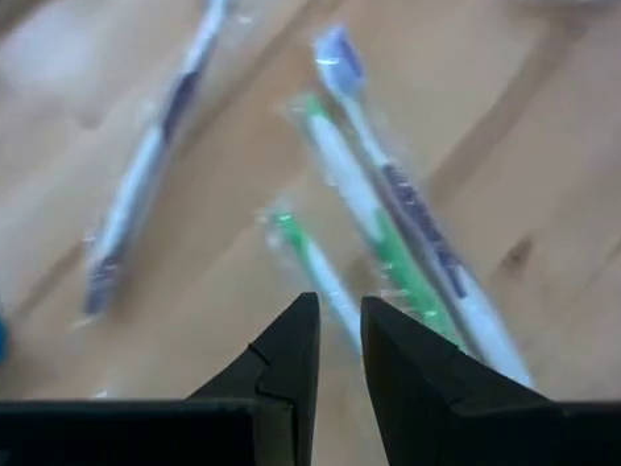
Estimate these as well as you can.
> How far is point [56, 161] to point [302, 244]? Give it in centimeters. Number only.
12.1
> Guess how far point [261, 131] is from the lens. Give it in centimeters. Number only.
19.1
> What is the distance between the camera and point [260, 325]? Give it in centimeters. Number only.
16.9
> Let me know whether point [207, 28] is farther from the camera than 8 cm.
yes
